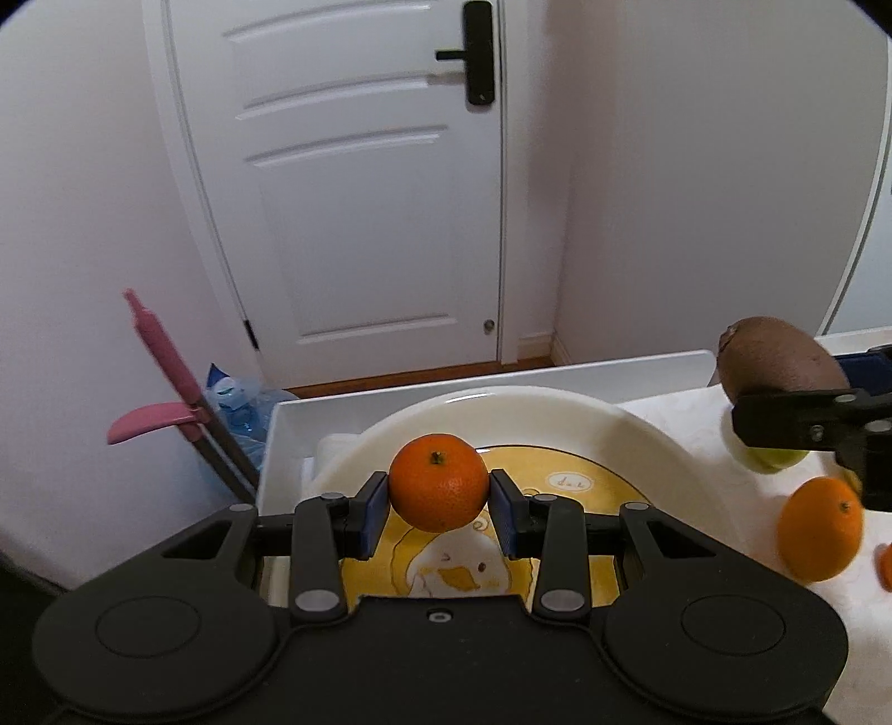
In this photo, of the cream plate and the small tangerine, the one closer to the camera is the small tangerine.
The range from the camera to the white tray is nineteen centimetres.
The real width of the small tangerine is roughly three centimetres.
